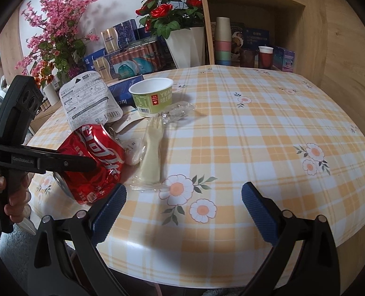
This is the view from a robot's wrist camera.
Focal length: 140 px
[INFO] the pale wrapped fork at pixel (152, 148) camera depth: 7 inches
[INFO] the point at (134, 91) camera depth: 10 inches
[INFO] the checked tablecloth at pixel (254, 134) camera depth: 8 inches
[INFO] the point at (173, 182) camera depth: 6 inches
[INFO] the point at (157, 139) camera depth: 8 inches
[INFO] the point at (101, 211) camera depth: 3 inches
